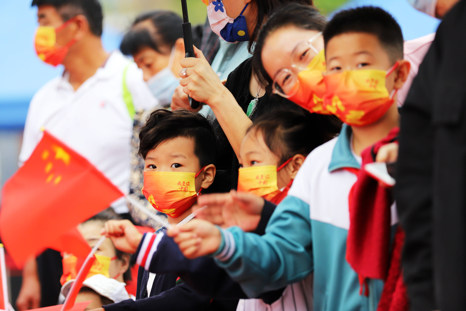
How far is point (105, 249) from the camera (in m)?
5.304
